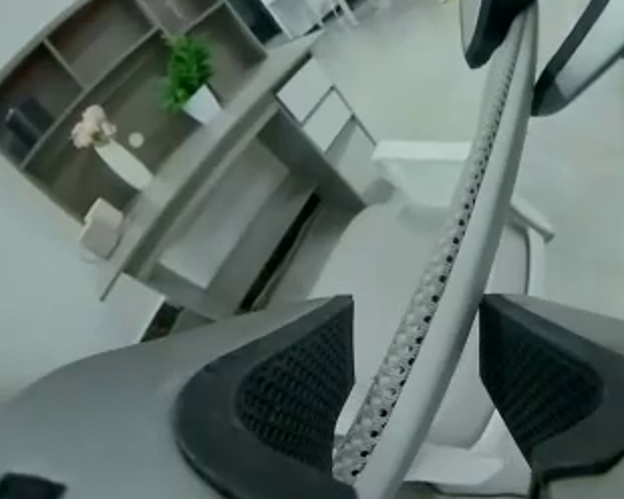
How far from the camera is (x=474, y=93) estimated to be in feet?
4.17

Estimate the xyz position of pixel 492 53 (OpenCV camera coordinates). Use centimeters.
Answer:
(9.6, -10.6, 12.2)

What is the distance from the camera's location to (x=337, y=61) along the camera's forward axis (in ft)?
8.53

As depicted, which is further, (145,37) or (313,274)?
(313,274)

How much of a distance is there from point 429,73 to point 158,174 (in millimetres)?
1627

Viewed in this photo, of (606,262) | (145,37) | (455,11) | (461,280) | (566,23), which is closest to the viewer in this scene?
(461,280)

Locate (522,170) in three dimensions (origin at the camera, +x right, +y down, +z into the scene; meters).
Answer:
(0.760, -0.256, 0.907)

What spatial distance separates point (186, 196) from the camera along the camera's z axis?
0.82 meters

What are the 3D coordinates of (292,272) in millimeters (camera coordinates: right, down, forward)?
(-89, 107, 1491)

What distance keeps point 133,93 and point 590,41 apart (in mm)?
1291

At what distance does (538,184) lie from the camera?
83.9cm

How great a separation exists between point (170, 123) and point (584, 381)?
4.308ft

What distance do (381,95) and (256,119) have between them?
1.29 m

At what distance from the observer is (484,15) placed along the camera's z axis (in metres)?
0.11

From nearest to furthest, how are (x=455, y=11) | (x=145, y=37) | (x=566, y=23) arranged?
1. (x=145, y=37)
2. (x=566, y=23)
3. (x=455, y=11)

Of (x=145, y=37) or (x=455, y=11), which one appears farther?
(x=455, y=11)

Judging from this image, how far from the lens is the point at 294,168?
1323 millimetres

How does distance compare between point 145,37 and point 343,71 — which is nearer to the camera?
point 145,37

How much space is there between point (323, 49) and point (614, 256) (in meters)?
3.53

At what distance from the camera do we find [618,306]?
0.56m

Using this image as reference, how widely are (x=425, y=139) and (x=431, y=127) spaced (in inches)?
3.36

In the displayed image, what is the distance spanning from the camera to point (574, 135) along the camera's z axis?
78.6cm

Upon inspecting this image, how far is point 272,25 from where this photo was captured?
3.62m
